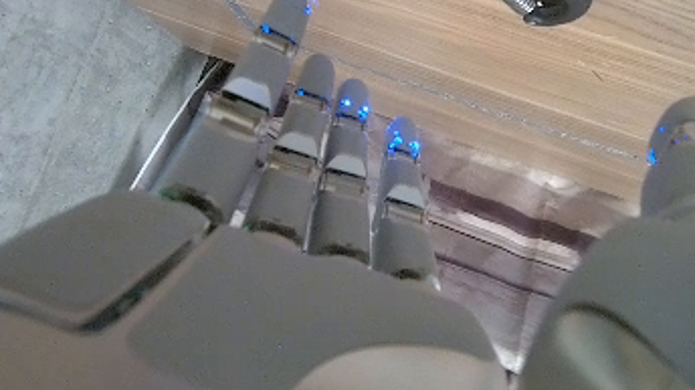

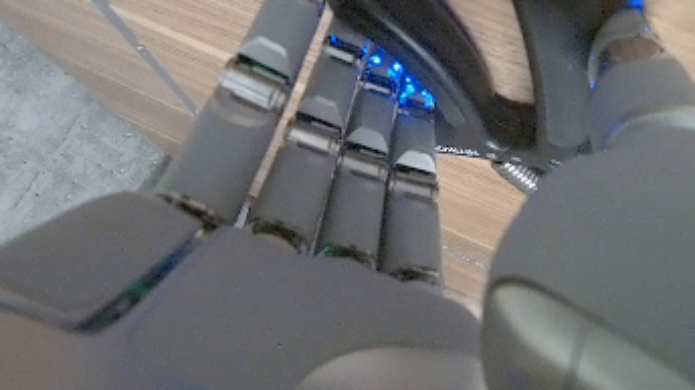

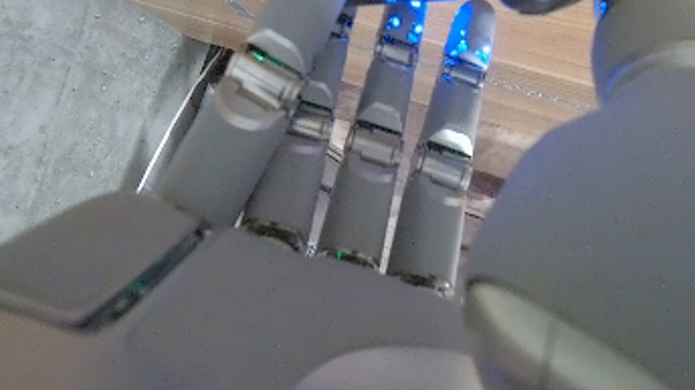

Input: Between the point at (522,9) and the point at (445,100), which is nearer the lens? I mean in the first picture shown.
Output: The point at (522,9)
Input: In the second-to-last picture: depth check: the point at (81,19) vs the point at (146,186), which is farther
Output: The point at (146,186)
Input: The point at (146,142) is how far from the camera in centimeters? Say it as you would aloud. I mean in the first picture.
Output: Eighty-three centimetres
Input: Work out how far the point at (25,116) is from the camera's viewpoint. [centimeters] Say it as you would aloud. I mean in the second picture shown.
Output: Fifty-six centimetres
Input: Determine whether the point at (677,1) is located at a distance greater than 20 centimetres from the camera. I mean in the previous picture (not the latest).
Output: No
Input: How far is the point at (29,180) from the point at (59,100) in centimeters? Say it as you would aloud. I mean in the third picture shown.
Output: Ten centimetres
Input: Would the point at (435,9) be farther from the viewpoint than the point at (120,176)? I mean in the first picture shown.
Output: No
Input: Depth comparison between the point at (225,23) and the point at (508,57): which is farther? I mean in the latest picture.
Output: The point at (225,23)
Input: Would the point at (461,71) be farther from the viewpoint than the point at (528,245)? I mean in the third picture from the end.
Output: No
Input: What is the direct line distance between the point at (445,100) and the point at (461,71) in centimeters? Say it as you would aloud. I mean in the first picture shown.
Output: Twelve centimetres
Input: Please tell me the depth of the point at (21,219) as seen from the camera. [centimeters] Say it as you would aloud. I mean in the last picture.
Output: Sixty-two centimetres
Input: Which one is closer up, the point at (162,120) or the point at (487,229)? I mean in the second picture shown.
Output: The point at (487,229)
